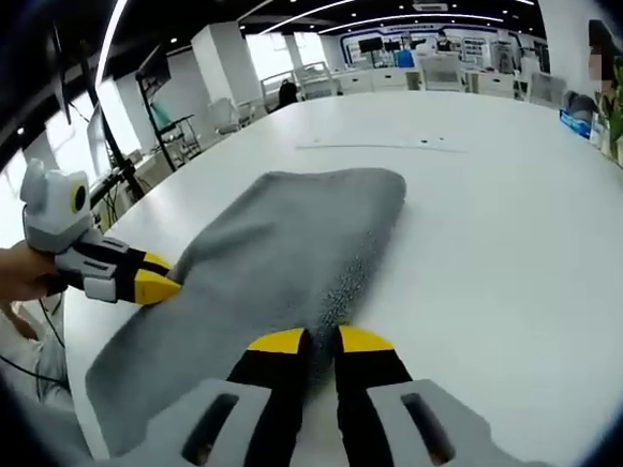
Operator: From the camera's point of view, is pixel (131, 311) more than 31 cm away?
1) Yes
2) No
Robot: 2)
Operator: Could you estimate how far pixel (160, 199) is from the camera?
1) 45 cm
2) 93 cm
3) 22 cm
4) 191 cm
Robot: 1)
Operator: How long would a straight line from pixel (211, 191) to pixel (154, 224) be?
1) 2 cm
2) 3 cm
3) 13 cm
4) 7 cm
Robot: 3)
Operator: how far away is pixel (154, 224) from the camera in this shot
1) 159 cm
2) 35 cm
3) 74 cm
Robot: 2)
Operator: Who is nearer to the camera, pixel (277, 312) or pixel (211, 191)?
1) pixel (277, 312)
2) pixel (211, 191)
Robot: 1)
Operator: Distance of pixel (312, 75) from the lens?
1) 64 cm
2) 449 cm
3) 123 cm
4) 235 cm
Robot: 4)
